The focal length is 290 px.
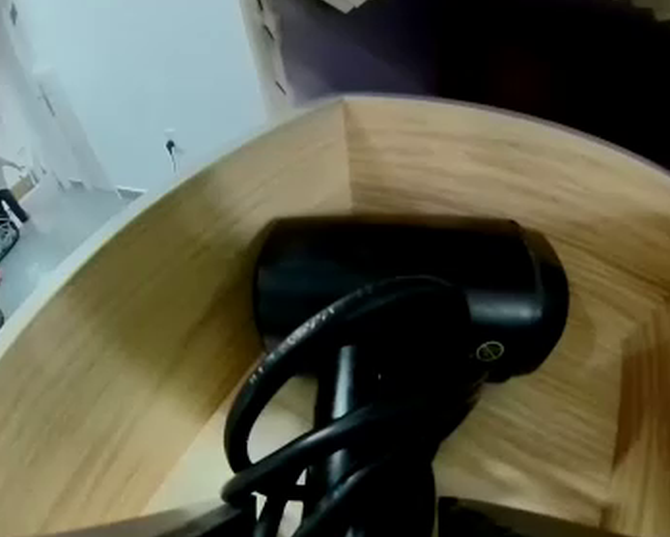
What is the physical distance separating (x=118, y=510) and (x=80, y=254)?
0.355ft

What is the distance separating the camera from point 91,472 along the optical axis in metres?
0.072

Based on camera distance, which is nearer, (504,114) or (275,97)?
(504,114)

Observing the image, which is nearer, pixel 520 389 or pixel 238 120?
pixel 520 389

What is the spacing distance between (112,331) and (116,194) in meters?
2.707

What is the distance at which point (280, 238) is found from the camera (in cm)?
12.5

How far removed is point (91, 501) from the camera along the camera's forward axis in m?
0.070

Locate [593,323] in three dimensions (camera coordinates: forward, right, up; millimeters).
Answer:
(139, 155, -23)

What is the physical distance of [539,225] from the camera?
0.450 feet

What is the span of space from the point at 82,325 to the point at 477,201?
178 mm

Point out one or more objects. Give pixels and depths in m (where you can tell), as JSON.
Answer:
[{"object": "open wooden drawer", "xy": [103, 358], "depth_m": 0.079}, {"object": "black hair dryer", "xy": [410, 308]}]

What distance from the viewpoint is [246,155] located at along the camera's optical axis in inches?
4.68

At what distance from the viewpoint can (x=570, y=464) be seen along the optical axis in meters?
0.095

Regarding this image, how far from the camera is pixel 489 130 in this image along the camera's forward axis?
129 millimetres

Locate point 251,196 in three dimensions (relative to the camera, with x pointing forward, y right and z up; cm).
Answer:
(12.7, -3.5, 3.2)

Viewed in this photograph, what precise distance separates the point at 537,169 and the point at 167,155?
1.566 m

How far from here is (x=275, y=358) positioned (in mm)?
80

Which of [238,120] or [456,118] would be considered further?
[238,120]
